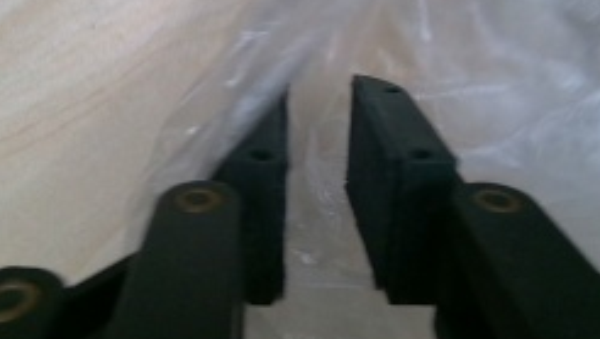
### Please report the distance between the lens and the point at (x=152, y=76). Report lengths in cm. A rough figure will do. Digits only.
13

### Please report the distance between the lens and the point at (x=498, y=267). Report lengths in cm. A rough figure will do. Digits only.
6

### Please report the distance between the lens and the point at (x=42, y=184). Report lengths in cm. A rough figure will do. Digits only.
13

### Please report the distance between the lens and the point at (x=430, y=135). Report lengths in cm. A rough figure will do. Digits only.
8

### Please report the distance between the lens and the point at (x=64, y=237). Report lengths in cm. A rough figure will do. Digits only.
13

